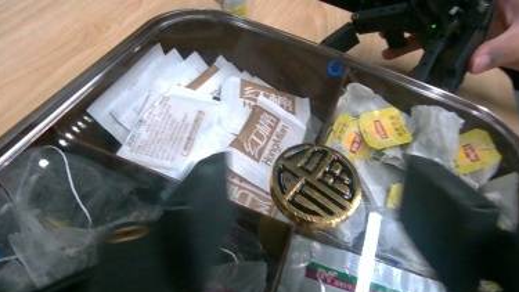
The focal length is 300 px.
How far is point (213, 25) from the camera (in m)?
0.207
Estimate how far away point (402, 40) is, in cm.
27.3
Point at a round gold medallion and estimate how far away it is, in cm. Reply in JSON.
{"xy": [314, 183], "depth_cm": 10.5}
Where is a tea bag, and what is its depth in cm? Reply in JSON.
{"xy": [271, 132], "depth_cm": 19.2}
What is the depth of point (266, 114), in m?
0.198
